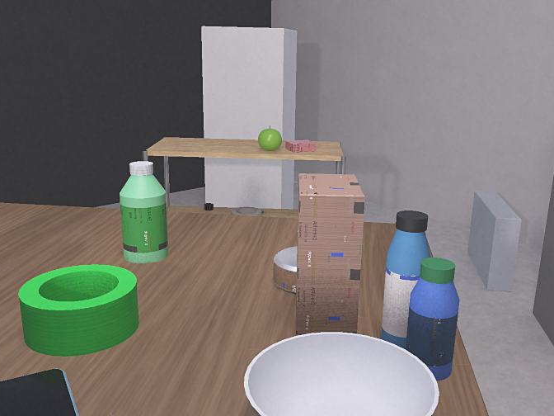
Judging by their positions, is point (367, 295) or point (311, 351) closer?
point (311, 351)

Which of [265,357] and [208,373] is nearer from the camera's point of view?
[265,357]

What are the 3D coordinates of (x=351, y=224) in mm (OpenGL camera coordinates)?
(73, -17, -553)

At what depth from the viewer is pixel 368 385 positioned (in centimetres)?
48.1

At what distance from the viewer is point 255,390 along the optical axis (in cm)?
44.3

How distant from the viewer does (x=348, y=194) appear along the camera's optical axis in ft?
1.80

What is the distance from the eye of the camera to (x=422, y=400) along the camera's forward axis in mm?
434

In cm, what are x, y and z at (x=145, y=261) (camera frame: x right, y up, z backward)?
(-17.6, -7.1, -77.3)

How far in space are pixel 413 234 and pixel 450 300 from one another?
0.240 feet

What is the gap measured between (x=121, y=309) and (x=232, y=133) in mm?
2355

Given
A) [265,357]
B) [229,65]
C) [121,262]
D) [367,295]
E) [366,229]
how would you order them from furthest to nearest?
[229,65] → [366,229] → [121,262] → [367,295] → [265,357]

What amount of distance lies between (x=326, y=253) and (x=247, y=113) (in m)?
2.34

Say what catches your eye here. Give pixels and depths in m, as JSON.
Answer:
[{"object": "bottle", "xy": [403, 273], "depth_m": 0.536}]

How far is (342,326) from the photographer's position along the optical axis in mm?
584

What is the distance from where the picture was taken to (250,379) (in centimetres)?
44.0

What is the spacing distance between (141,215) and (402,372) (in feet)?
1.38

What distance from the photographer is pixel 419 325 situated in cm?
50.0

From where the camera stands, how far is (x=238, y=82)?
279.6 cm
